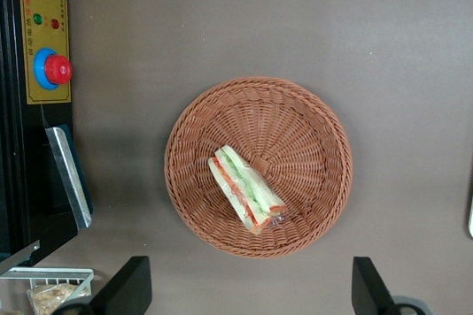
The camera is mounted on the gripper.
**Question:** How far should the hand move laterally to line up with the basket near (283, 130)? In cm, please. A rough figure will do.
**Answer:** right 2 cm

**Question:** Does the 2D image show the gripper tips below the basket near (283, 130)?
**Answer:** yes

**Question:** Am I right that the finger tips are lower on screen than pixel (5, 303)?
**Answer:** no

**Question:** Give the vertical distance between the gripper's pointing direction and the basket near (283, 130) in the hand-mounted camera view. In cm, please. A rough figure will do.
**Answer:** up 2 cm

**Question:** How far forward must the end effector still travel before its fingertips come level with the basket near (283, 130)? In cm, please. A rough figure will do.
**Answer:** approx. 40 cm

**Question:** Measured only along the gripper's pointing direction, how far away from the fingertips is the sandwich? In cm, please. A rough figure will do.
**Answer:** approx. 31 cm

